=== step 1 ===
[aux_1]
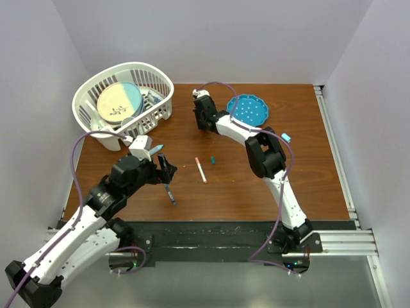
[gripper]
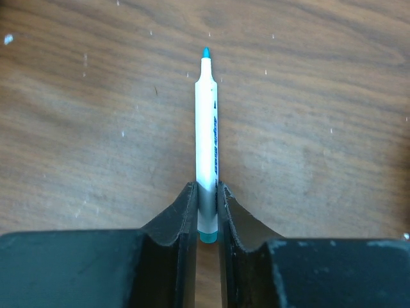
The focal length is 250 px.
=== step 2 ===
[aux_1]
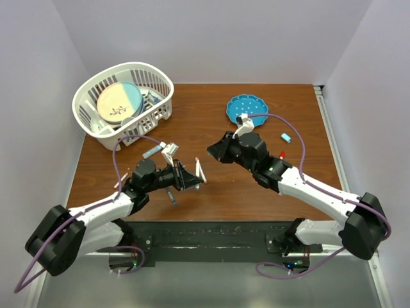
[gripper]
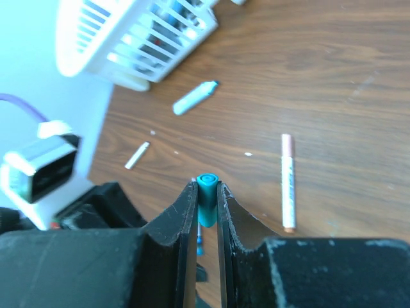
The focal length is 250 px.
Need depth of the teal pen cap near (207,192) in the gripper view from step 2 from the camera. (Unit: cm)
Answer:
approx. 13.9 cm
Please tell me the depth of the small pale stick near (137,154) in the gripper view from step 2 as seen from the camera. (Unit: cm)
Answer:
approx. 52.4 cm
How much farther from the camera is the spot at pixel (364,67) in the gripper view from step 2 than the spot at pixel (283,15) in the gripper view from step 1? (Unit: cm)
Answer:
13.9 cm
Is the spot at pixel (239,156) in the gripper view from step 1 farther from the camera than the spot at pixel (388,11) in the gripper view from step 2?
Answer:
no
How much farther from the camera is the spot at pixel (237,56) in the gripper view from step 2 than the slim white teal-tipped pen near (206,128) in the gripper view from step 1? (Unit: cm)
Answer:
26.8 cm
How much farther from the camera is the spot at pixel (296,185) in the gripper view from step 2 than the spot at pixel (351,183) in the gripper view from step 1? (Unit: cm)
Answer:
16.1 cm
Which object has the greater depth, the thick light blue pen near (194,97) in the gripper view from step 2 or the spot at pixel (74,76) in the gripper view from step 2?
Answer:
the spot at pixel (74,76) in the gripper view from step 2
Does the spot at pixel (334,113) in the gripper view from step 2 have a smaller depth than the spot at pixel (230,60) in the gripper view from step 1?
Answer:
no
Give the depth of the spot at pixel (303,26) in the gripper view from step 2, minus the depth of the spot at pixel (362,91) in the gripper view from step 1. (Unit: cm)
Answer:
19.4 cm
